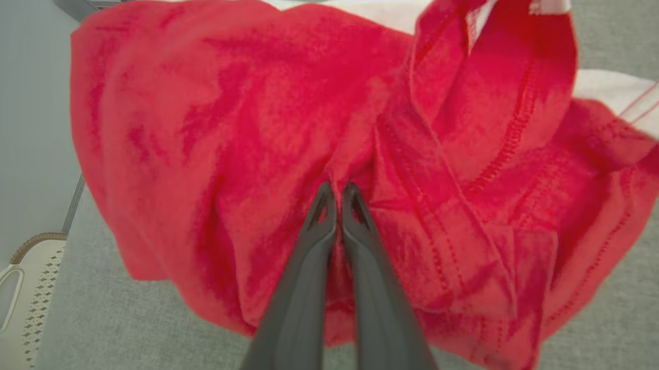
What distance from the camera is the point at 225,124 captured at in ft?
0.415

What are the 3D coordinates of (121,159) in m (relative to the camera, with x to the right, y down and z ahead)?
(-0.100, -0.012, 0.122)

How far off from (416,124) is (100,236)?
194 mm

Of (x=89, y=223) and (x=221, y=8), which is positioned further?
(x=89, y=223)

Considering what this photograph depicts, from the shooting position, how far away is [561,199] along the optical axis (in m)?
0.110

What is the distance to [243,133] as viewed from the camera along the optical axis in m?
0.126

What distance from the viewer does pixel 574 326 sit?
104 millimetres

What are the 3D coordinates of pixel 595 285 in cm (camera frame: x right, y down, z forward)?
(10.7, 4.1, 10.2)

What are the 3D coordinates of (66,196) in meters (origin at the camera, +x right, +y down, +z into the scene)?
(-0.508, 0.023, 0.484)

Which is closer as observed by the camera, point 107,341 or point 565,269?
point 565,269

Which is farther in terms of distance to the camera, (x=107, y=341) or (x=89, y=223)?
(x=89, y=223)

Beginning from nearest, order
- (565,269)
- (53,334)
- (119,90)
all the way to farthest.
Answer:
(565,269)
(119,90)
(53,334)

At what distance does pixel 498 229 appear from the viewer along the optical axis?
104 millimetres

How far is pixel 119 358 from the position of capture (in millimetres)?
136

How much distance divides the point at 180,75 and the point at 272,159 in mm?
63

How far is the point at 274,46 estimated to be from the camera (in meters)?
0.130

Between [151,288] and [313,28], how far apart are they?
0.531 feet

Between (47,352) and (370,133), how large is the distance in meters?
0.234

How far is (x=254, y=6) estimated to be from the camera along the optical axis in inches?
5.48

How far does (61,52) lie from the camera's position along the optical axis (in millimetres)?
428

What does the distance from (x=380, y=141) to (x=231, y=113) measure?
74 mm

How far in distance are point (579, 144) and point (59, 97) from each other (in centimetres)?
69.4

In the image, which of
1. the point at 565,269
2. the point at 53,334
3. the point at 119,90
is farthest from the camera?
the point at 53,334
